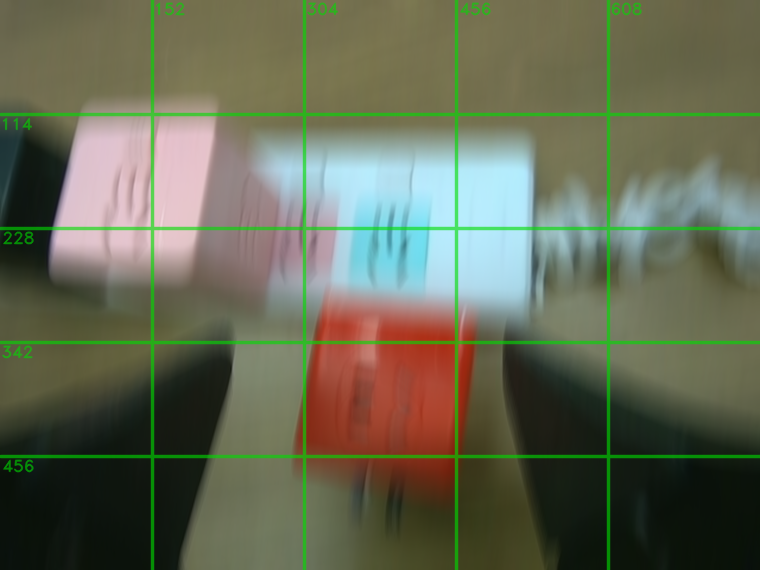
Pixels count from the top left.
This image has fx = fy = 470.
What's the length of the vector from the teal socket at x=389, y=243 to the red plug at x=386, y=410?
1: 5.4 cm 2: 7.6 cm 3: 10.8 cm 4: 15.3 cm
2
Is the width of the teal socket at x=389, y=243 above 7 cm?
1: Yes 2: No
2
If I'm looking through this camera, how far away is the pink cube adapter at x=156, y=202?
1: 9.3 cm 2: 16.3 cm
2
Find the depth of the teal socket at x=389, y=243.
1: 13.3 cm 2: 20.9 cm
2
